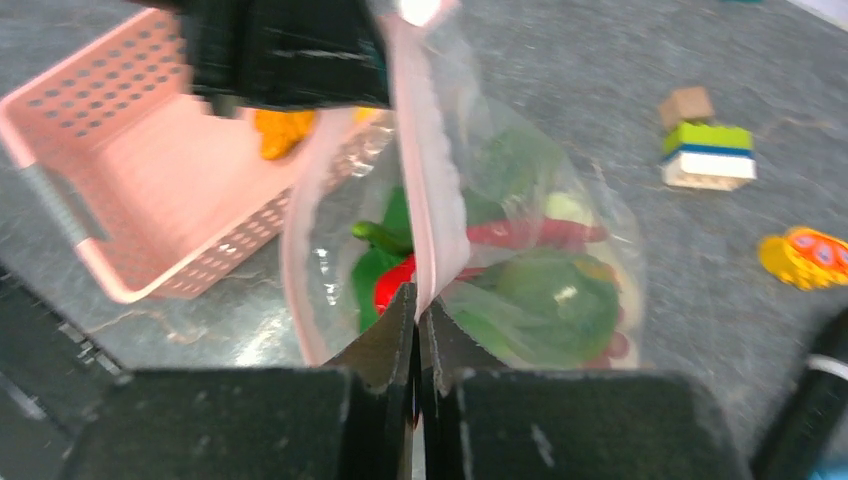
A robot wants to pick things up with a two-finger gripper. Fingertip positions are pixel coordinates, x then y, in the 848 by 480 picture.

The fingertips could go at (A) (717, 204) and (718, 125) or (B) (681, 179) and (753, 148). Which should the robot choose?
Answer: A

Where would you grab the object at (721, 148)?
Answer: [[716, 124], [722, 205]]

